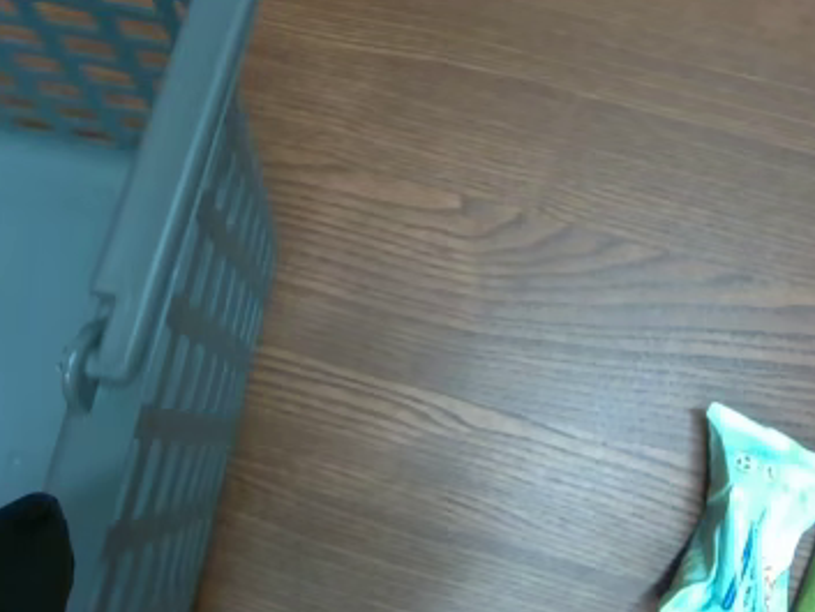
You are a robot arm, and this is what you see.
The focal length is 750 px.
- What about the pale green tissue packet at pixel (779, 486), within 63 cm of the jaw tips?
- yes
